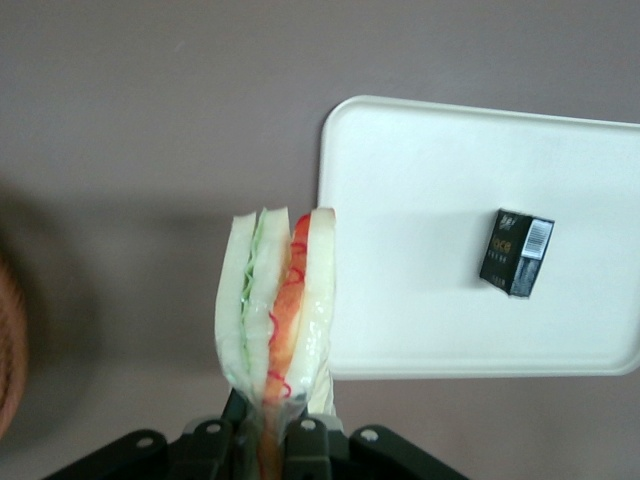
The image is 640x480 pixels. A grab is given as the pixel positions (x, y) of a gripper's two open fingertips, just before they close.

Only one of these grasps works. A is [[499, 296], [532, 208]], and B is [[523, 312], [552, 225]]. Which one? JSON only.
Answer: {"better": "A", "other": "misses"}

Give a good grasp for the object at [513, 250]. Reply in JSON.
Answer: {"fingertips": [[484, 289], [537, 212]]}

